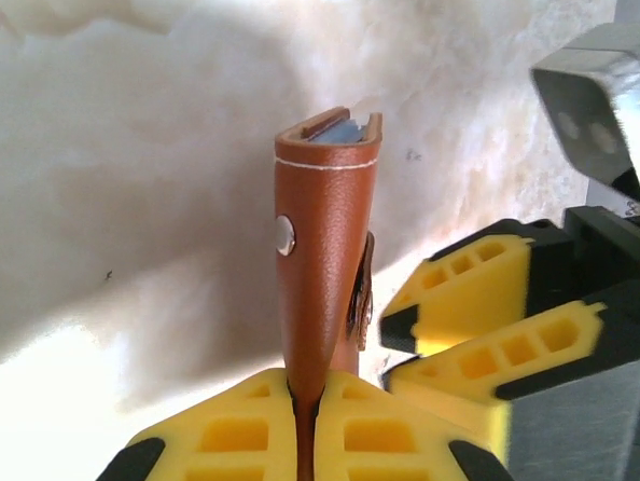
Next, the distance between the holder seen at (321,236) and the spot at pixel (113,315). Answer in millimeters. A rough figure will do.
76mm
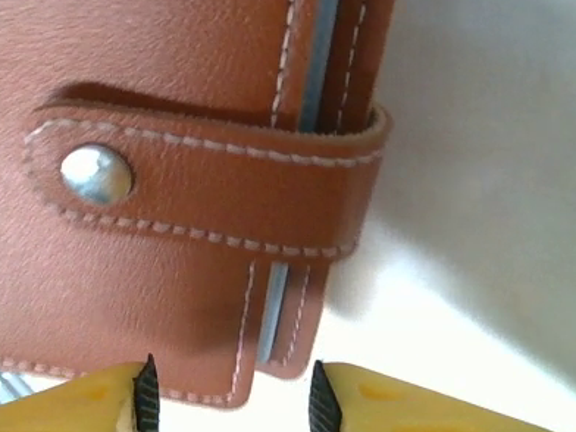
Next, the distance between the spot at pixel (229,316) and the spot at pixel (15,346). Answer in millimeters. A rough figure will do.
45mm
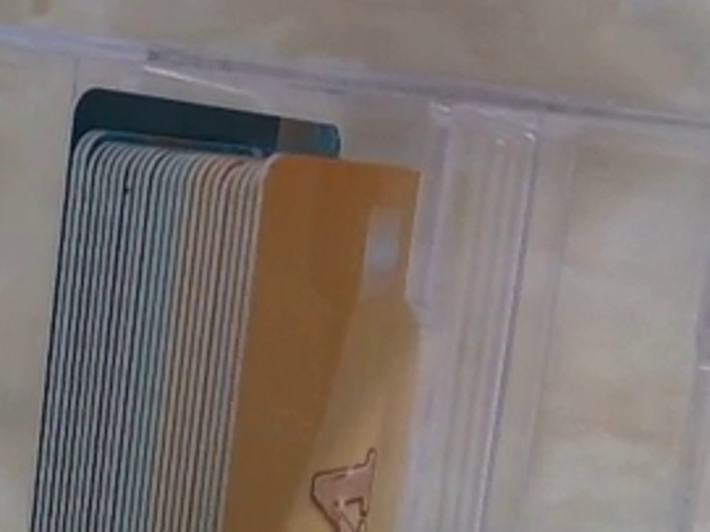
Next, the distance between the spot at pixel (200,51) and the credit cards seen at (153,420). Answer in millimeters. A rough figure will do.
88mm
